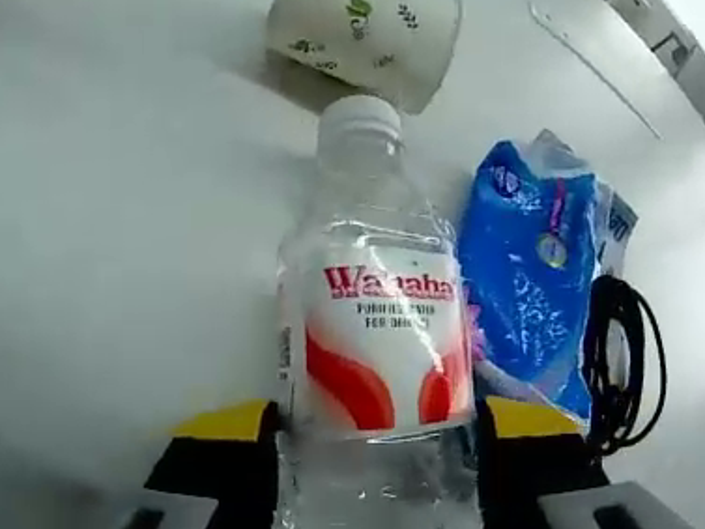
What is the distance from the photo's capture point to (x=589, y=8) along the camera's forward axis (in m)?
0.544

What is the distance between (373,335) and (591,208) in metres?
0.144

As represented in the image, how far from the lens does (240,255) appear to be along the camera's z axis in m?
0.142

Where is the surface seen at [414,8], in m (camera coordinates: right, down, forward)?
(0.025, -0.108, 0.140)

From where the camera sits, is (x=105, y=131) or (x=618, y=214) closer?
(x=105, y=131)

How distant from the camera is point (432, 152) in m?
0.201

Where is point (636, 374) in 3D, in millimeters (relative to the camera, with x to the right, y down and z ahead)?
(184, 78, 203)

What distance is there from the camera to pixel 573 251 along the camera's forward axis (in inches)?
6.79

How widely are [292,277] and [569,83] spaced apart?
37.0cm

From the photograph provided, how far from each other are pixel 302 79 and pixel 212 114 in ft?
0.171

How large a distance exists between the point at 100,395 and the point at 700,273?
578mm

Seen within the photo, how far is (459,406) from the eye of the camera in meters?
0.097

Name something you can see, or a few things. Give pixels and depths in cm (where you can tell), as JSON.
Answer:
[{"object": "blue packet", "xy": [530, 268], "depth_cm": 16.8}, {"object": "paper cup", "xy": [363, 23], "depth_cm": 14.0}, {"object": "clear water bottle", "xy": [369, 365]}, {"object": "black cable", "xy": [621, 363]}, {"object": "white table", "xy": [49, 199], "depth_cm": 11.5}]

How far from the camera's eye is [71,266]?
114 millimetres

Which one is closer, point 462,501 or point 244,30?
point 462,501

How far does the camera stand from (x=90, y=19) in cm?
13.8

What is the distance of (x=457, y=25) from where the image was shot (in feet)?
0.471

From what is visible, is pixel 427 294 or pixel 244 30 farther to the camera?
pixel 244 30
